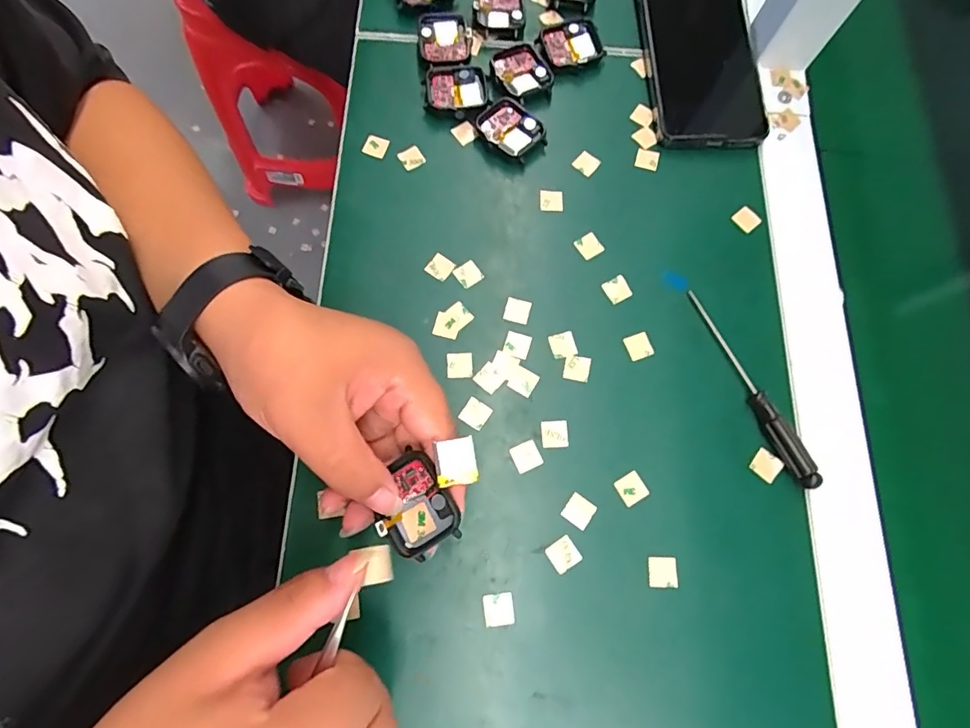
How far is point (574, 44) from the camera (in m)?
0.360
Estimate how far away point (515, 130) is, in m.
0.340
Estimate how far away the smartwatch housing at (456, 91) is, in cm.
35.2
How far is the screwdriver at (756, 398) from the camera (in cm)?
29.6
